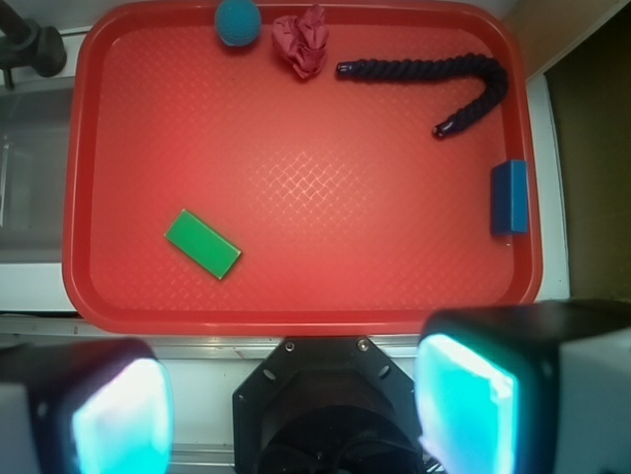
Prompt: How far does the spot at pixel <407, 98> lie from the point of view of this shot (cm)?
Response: 28.4 centimetres.

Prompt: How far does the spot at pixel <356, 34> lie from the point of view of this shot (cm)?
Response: 28.6 centimetres.

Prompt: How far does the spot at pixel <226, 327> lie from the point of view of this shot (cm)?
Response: 24.6 centimetres.

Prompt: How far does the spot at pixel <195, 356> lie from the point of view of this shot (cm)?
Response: 26.5 centimetres.

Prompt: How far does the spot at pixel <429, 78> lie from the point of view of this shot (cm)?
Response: 28.2 centimetres.

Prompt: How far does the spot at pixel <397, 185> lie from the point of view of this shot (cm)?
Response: 27.7 centimetres.

